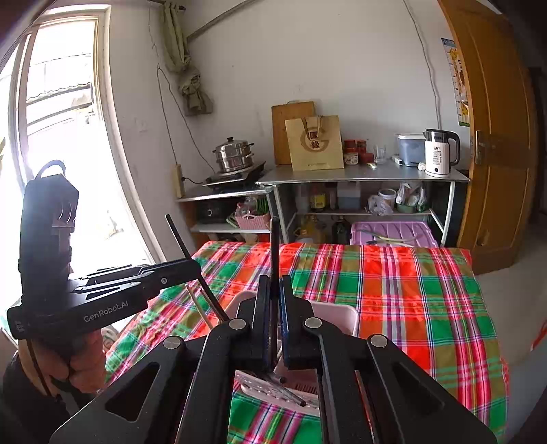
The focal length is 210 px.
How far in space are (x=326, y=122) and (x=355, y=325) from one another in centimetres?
112.0

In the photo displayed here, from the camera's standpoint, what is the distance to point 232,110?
1.418 metres

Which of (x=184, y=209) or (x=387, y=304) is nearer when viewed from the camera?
(x=387, y=304)

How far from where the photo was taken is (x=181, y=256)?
4.779 feet

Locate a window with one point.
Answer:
[62, 137]

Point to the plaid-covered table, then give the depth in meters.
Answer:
[427,301], 0.304 meters

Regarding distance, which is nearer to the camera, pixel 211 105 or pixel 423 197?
pixel 423 197

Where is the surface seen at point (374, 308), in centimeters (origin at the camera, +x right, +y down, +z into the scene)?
(18.8, 14.5, 33.5)

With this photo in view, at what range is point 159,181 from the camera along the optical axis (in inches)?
48.69

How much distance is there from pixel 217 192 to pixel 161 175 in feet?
1.400

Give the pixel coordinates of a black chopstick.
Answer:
[181, 239]

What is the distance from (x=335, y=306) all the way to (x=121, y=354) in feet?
1.468

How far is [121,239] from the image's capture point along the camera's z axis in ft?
9.284

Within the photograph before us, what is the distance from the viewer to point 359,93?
1.084 m

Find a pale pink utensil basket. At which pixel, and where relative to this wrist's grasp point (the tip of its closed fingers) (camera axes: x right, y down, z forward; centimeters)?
[337,316], offset (7.0, 5.9, 7.9)

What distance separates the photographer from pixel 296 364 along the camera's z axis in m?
0.066

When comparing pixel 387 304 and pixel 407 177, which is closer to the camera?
pixel 387 304

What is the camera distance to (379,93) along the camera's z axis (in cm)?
102.8

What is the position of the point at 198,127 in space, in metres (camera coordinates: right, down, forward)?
(-0.595, -0.831, 1.503)

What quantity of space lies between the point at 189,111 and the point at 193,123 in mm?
114

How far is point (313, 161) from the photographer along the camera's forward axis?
1.174 meters
